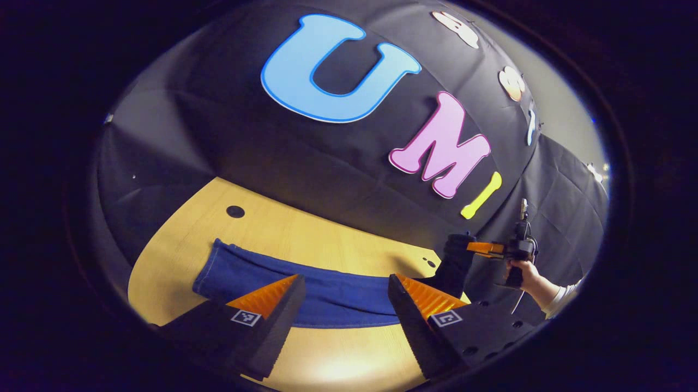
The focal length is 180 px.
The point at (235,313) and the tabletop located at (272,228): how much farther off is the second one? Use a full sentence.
The additional distance from the camera to the tabletop located at (272,228), beyond the point at (235,313), is 35.5 centimeters.
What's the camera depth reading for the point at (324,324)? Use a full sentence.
The estimated depth of the point at (324,324) from the camera is 26.1 centimeters.
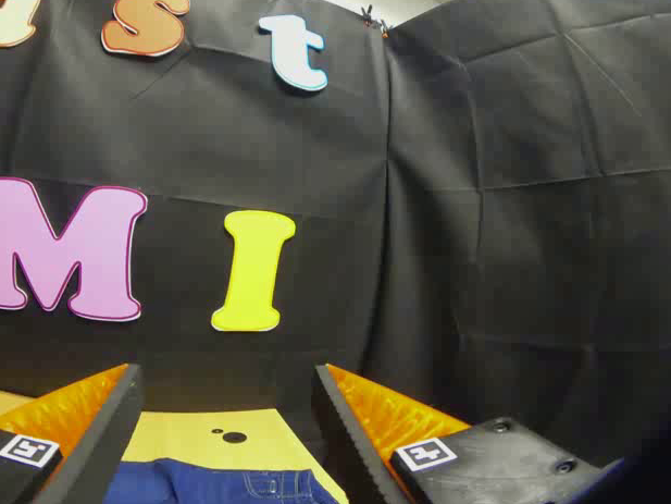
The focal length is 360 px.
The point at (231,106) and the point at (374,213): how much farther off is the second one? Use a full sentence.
The additional distance from the camera to the point at (374,213), beyond the point at (231,106), is 24.7 centimeters.
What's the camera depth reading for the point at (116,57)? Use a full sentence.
The estimated depth of the point at (116,57) from the camera is 52.0 centimeters.
